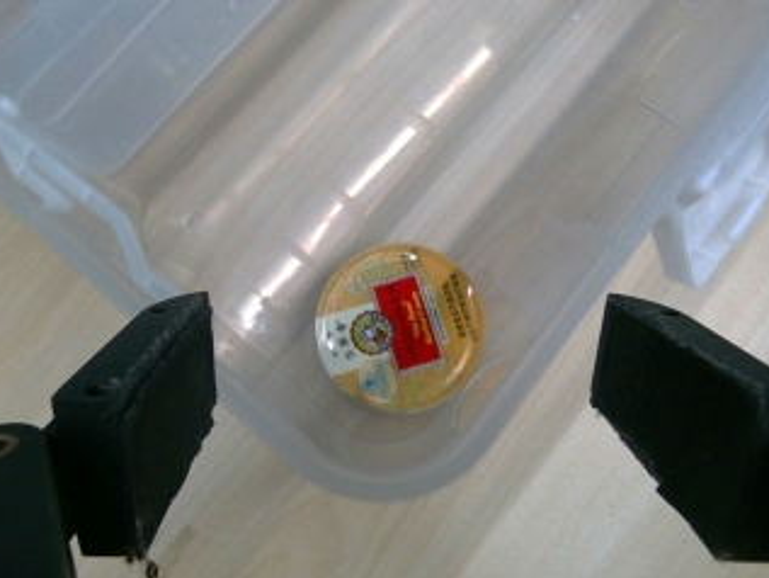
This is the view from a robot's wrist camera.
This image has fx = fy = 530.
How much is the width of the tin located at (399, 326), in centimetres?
6.8 centimetres.
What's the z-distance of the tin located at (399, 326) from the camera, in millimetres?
215 millimetres.
